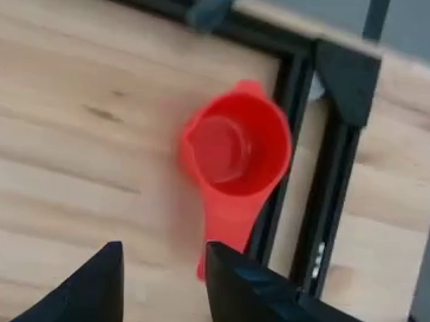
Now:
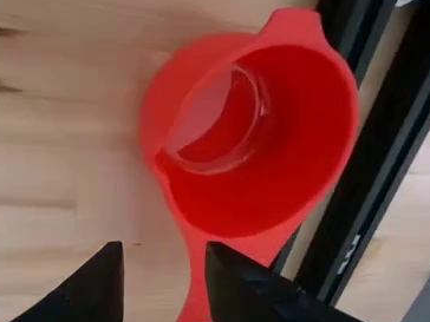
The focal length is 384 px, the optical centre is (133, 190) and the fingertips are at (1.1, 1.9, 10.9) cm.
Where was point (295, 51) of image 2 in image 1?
[253, 100]
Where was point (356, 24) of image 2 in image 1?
[289, 103]
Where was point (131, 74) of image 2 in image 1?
[174, 121]
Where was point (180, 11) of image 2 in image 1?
[199, 93]
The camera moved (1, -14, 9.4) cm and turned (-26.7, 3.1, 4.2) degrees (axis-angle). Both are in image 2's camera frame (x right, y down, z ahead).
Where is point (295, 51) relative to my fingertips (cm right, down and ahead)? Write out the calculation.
Match in image 1: (253, 100)
Lens distortion: small
Without the rotation = (253, 100) rotated by (26.7, -3.1, -4.2) degrees = (243, -138)
Parallax in y = -138 - 51 = -189 px
Pixels from centre = -138 - 190 = -328 px
Depth = (focal length × move down - pixels from centre × move ahead) / parallax = (384 × (-14) - (-328) × 9.4) / (-189) = (-5376 - (-3083.2)) / (-189) = -2292.8 / (-189) = 12.1 cm
Right of the camera = (x - centre x) × depth / focal length = (295 - 133) × 12.1 / 384 = 5.1 cm
Down from the camera = (y - centre y) × depth / focal length = (51 - 190) × 12.1 / 384 = -4.4 cm
From the fingertips = (right, down, depth) - fingertips = (5.1, -4.4, 12.1) - (1.1, 1.9, 10.9) = (4.0, -6.3, 1.2) cm
Between the fingers? no
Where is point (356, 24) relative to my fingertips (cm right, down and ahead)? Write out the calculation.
Match in image 1: (289, 103)
Lens distortion: small
Without the rotation = (289, 103) rotated by (26.7, -3.1, -4.2) degrees = (287, -136)
Parallax in y = -136 - 24 = -160 px
Pixels from centre = -136 - 190 = -326 px
Depth = (focal length × move down - pixels from centre × move ahead) / parallax = (384 × (-14) - (-326) × 9.4) / (-160) = (-5376 - (-3064.4)) / (-160) = -2311.6 / (-160) = 14.4 cm
Right of the camera ≈ 8.4 cm
Down from the camera ≈ -6.4 cm
From the fingertips = (right, down, depth) - fingertips = (8.4, -6.4, 14.4) - (1.1, 1.9, 10.9) = (7.3, -8.3, 3.5) cm
Between the fingers? no
